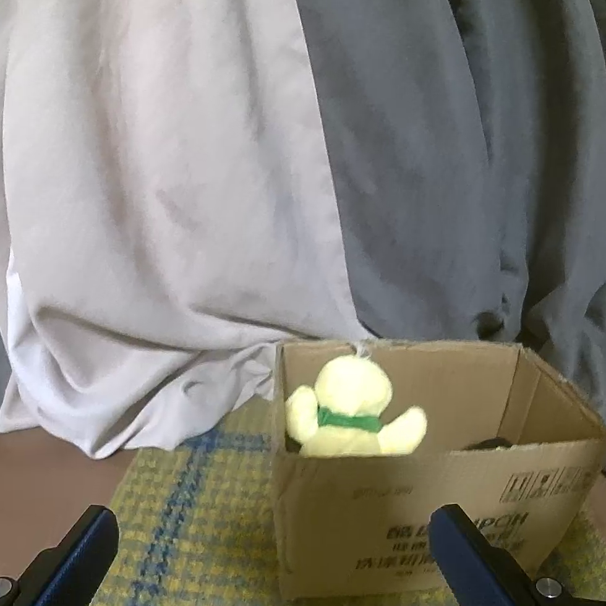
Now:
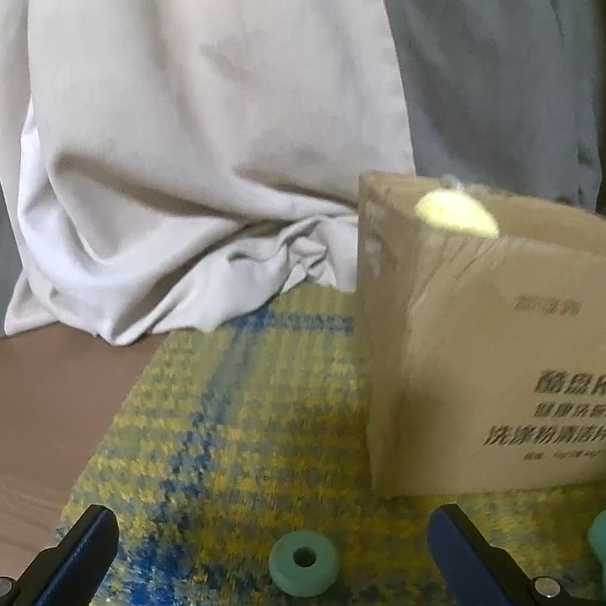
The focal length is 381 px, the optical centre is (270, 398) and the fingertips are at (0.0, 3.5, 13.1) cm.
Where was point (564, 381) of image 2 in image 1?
[412, 530]
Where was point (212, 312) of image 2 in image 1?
[172, 434]
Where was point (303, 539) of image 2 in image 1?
out of view
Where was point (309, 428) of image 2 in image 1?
[241, 542]
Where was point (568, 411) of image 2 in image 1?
[423, 546]
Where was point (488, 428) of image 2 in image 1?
[355, 560]
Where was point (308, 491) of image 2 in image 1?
[235, 593]
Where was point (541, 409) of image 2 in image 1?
[397, 547]
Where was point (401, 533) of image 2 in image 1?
out of view
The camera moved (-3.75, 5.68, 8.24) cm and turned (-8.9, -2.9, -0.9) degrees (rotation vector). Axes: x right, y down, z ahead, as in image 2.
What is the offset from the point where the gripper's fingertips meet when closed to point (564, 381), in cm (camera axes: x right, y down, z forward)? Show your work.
Match in image 1: (412, 530)
Lens distortion: too large to triangulate
Depth by eye: about 13.6 cm
Right of the camera: about 13.4 cm
Down from the camera: about -0.8 cm
From the fingertips = (right, down, depth) - fingertips = (13.4, -0.8, 13.6) - (0.0, 3.5, 13.1) = (13.4, -4.3, 0.5) cm
Between the fingers? no
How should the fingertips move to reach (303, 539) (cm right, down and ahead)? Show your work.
Match in image 1: out of view, so can't triangulate
Depth by eye: about 17.7 cm
Right of the camera: about 1.6 cm
Down from the camera: about 6.9 cm
From the fingertips = (right, down, depth) - fingertips = (1.6, 6.9, 17.7) - (0.0, 3.5, 13.1) = (1.6, 3.4, 4.6) cm
Between the fingers? no
